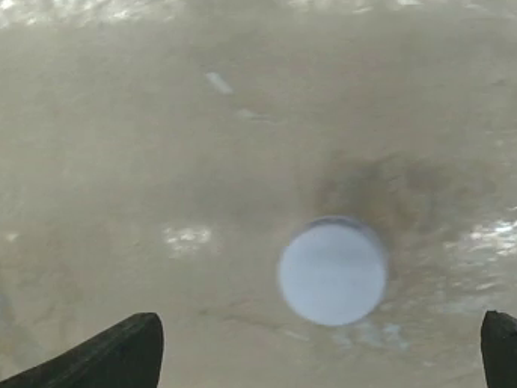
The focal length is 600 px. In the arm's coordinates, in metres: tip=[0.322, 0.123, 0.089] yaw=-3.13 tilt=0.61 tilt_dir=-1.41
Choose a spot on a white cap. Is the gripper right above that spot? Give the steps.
White cap: at (332, 272)
Where the gripper would land: (340, 256)
Error right in the image ≈ -0.003 m
Error up in the image ≈ -0.006 m
Image right, in the arm's axes = (cos(yaw), sin(yaw)) = (cos(-3.13), sin(-3.13)) = (-1.000, -0.012)
Image up, in the arm's axes = (-sin(yaw), cos(yaw)) = (0.012, -1.000)
Move = error right · image right + error up · image up = -0.003 · (-1.000, -0.012) + (-0.006) · (0.012, -1.000) = (0.003, 0.006) m
Target = tip + move = (0.322, 0.123) + (0.003, 0.006) = (0.325, 0.129) m
Distance to move = √(0.003² + 0.006²) = 0.007 m
Lined up (within 0.02 m)? 0.007 < 0.02, so yes
